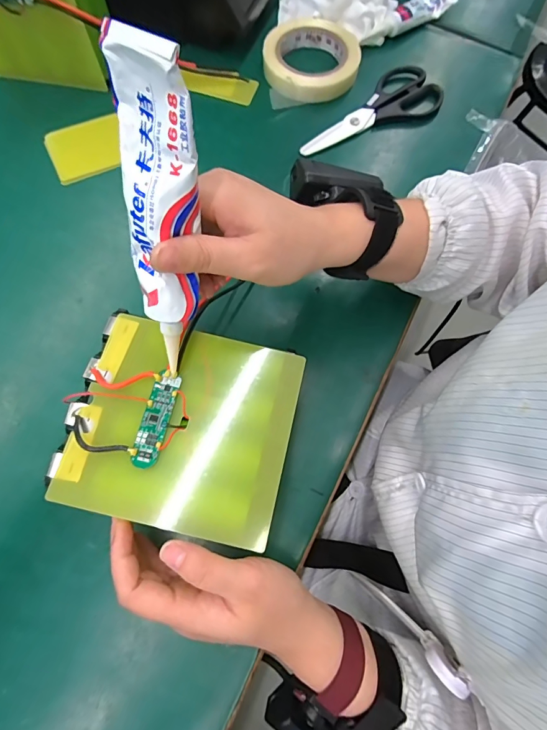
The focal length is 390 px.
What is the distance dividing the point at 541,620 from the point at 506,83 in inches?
22.83

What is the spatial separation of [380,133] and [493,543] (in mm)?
434

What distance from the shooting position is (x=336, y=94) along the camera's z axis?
468 millimetres

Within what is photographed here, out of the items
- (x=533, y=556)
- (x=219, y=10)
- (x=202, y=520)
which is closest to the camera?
(x=533, y=556)

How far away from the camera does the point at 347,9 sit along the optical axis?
477 mm

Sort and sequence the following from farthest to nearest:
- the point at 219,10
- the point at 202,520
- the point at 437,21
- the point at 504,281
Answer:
the point at 437,21, the point at 219,10, the point at 504,281, the point at 202,520

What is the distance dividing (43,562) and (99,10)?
529mm

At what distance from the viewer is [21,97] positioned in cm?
45.5

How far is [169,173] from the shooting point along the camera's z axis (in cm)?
18.7

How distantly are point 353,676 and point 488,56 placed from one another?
685 mm

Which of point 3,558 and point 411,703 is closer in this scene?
point 411,703

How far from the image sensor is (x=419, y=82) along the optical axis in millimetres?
469

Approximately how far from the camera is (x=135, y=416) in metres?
0.26

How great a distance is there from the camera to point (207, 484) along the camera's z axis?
256mm

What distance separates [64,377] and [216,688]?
10.72 inches

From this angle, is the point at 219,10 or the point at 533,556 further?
the point at 219,10

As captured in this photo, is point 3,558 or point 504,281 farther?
point 504,281

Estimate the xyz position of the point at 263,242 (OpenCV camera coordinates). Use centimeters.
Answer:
(-0.6, -6.9, 22.2)

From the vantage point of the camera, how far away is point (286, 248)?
0.23m

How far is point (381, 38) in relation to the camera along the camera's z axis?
1.618ft

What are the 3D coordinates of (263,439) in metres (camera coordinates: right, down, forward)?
(-0.007, 0.052, 0.274)

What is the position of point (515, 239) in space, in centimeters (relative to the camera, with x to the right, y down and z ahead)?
(19.2, -10.0, 31.1)

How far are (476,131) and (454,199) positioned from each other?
25.1 cm
